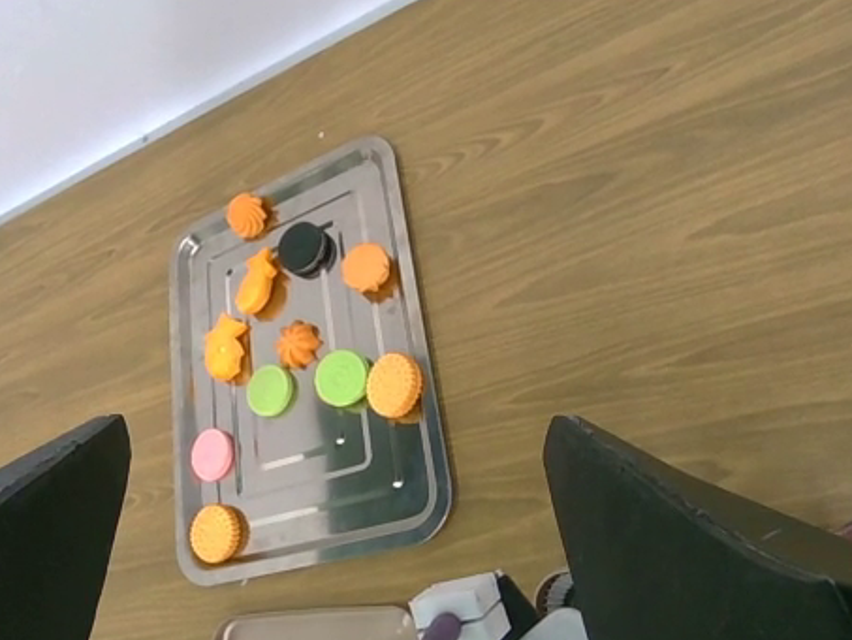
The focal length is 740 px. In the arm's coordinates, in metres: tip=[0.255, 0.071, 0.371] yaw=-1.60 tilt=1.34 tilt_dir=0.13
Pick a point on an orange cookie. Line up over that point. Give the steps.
Orange cookie: at (394, 381)
Where the gripper would land: (674, 595)
Offset right in the picture: about -0.161 m
Offset up in the picture: about 0.159 m
Picture right, in the arm's axes = (cos(yaw), sin(yaw)) = (cos(-1.60), sin(-1.60)) = (-0.029, -1.000)
Picture up, in the arm's axes = (-sin(yaw), cos(yaw)) = (1.000, -0.029)
Move = offset right * picture right + offset up * picture up = -0.161 * (-0.029, -1.000) + 0.159 * (1.000, -0.029) = (0.164, 0.156) m
Goal = tip + move = (0.255, 0.071) + (0.164, 0.156) = (0.419, 0.227) m
Length of the move = sqrt(0.164^2 + 0.156^2) = 0.226 m
Already lined up (within 0.02 m)? 0.226 >= 0.02, so no
